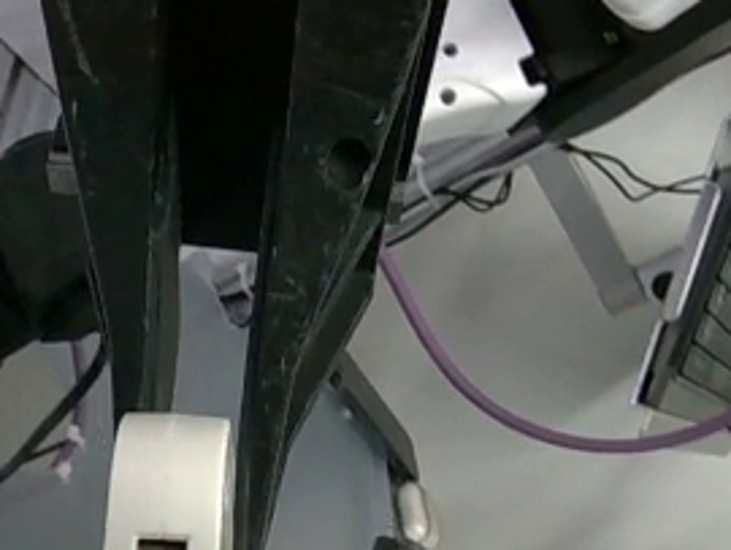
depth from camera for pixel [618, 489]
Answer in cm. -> 122.9 centimetres
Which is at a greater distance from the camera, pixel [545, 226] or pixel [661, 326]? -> Pixel [545, 226]
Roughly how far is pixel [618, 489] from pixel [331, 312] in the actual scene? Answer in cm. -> 109.1 centimetres
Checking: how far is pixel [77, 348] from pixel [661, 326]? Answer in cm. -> 34.4 centimetres
